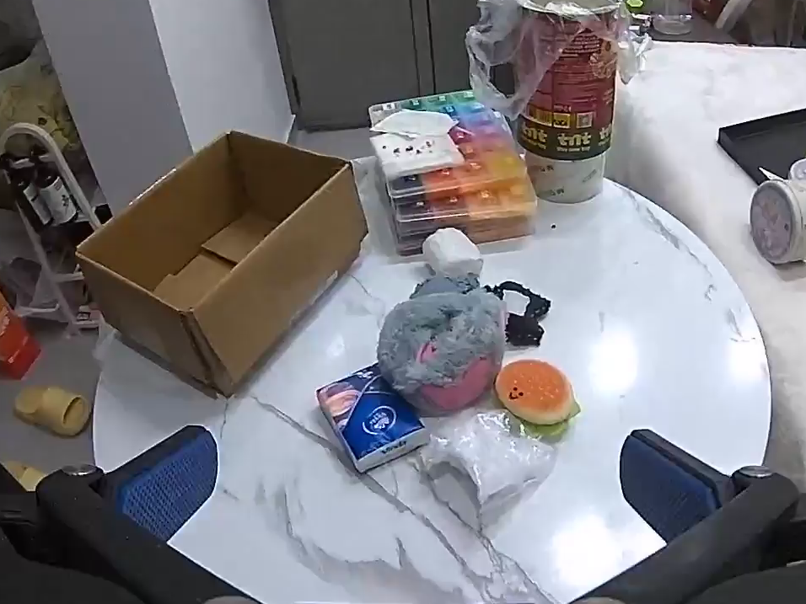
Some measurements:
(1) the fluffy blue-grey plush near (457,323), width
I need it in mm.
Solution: 88 mm.
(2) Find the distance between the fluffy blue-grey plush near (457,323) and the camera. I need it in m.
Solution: 0.428 m.
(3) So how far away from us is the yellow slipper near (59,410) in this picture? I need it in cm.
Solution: 127.4 cm.
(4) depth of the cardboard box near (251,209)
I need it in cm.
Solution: 63.9 cm.
